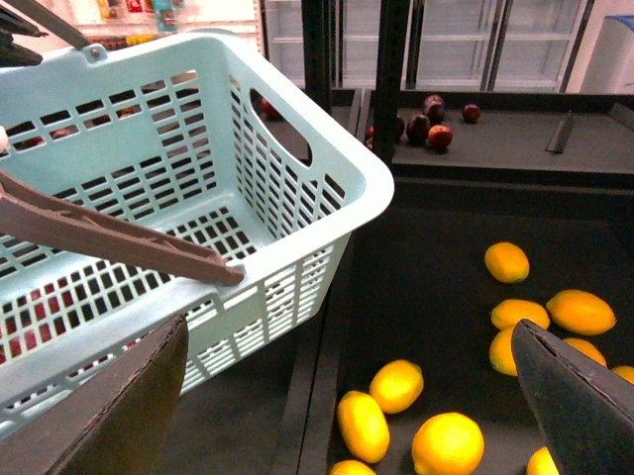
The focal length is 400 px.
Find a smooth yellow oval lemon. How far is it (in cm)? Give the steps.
Location: (397, 383)
Opposite edges: (384, 366), (412, 403)
Size in pixels = √((412 - 384)² + (403 - 366)²) = 46 px
Real size ≈ 5.6 cm
Distance = focal length · real size / size in pixels = 400 · 5.6 / 46 = 48.7 cm
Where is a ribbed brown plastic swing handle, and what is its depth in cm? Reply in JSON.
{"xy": [38, 218], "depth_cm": 13.6}
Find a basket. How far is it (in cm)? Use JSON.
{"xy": [190, 167], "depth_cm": 44.4}
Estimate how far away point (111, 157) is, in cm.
38.7
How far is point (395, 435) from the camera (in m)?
0.482
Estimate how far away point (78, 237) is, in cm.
14.8
